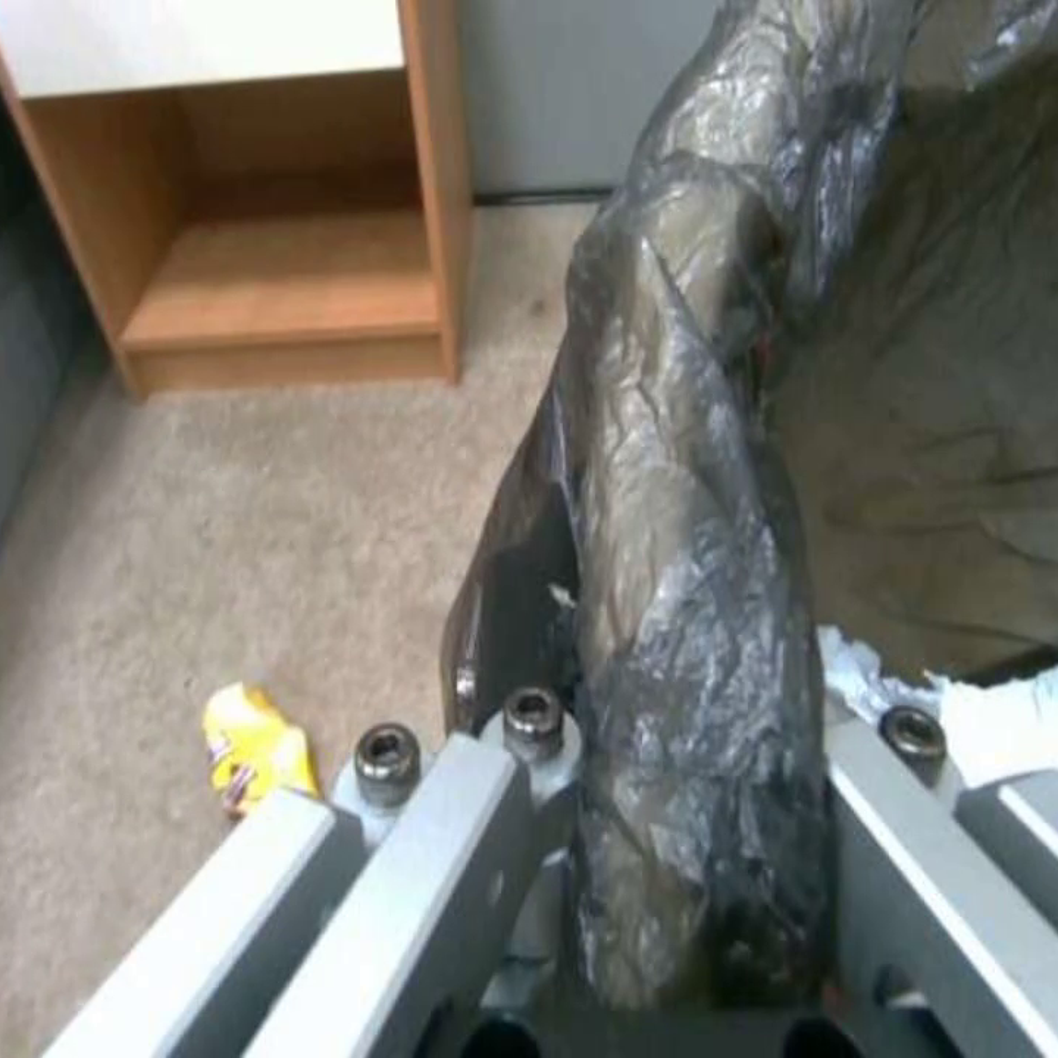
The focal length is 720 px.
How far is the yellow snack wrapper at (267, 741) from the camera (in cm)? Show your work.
Physical size ≈ 7.4 cm
Endpoints: (210, 757), (303, 732)
Size in pixels = √((303 - 210)² + (757 - 732)²) = 96 px
Depth = focal length · physical size / size in pixels = 720 · 7.4 / 96 = 55.5 cm
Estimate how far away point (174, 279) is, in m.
0.875
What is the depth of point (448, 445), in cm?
79.0
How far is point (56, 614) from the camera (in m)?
0.699
